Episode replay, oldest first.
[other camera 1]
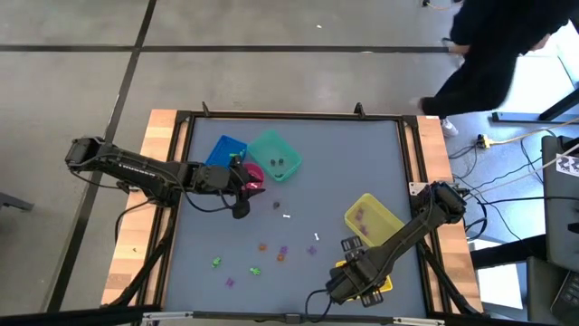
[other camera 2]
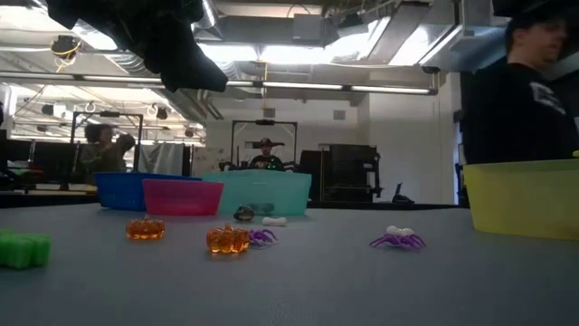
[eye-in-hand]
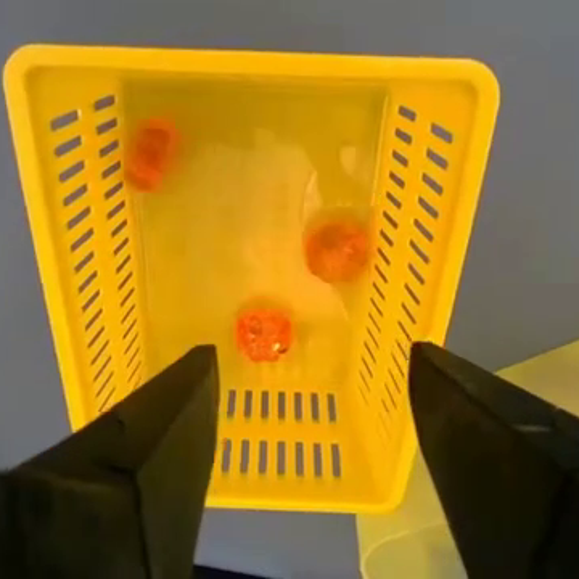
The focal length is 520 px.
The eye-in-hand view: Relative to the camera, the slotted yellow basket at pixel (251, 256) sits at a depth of 8 inches.
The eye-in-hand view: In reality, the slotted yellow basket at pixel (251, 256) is 5 inches wide.
